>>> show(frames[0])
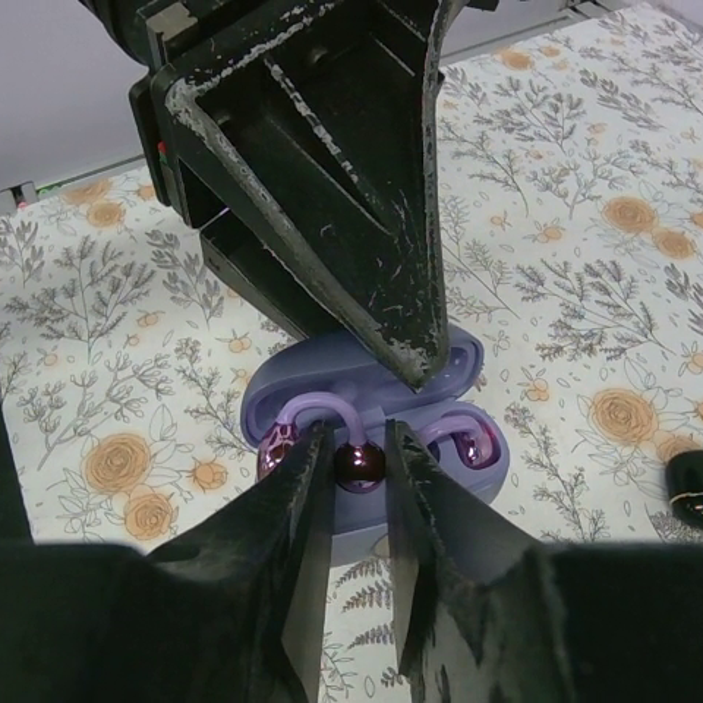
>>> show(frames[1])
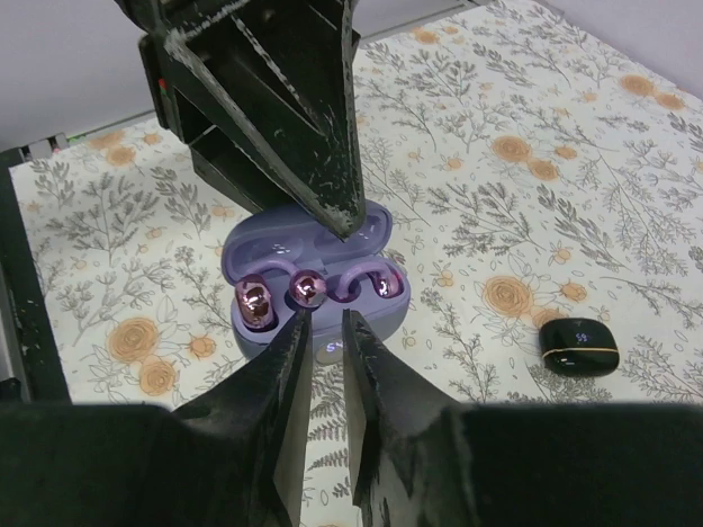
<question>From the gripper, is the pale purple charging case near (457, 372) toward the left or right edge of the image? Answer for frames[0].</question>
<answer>right</answer>
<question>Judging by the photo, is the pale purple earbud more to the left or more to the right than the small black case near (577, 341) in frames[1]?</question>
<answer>left</answer>
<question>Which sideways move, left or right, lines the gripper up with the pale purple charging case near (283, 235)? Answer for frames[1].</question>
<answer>left</answer>
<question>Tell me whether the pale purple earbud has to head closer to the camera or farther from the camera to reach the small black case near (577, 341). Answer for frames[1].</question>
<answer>farther</answer>
